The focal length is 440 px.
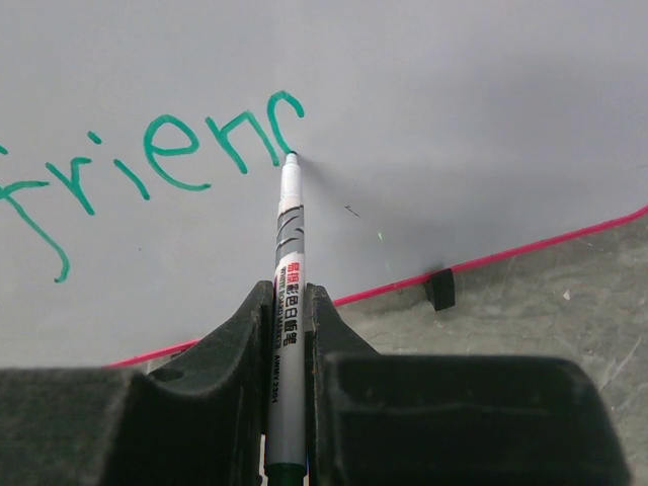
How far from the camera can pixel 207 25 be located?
0.484 feet

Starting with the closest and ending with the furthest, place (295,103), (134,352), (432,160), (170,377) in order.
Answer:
1. (170,377)
2. (295,103)
3. (432,160)
4. (134,352)

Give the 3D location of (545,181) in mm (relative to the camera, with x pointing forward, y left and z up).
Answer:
(227, -113, 31)

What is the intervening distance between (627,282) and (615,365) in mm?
53

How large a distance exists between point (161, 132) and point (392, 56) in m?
0.09

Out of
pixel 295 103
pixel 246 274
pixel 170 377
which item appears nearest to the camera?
pixel 170 377

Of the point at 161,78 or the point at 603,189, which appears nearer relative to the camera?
the point at 161,78

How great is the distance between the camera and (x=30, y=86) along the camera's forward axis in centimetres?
15.0

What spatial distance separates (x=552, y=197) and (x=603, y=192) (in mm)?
32

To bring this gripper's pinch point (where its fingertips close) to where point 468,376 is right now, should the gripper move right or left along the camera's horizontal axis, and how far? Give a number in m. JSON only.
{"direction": "right", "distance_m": 0.021}

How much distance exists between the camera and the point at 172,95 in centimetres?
16.2

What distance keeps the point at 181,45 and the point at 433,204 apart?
0.14 metres

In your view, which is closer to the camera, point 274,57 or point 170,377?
point 170,377

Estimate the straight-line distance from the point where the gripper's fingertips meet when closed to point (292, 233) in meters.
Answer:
0.02

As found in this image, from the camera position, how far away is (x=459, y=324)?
0.28 metres

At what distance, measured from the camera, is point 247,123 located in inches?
6.90

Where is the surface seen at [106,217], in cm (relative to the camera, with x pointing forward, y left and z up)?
(19.3, 9.7, 1.2)

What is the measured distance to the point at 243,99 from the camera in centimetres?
16.8

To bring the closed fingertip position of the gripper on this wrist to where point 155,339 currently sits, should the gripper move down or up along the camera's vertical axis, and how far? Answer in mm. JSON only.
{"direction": "down", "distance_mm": 39}

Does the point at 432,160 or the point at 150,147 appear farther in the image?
the point at 432,160

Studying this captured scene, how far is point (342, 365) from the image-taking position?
0.04m

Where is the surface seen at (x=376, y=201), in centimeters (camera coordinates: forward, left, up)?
(21.6, -2.5, 2.0)

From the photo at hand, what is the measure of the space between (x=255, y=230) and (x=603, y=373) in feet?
0.77

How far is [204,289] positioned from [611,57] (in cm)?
21.7

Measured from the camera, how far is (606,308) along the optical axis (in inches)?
11.13

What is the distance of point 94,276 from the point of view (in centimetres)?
21.5

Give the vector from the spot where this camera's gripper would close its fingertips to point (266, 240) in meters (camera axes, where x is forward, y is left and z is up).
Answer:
(0.070, 0.019, 0.019)
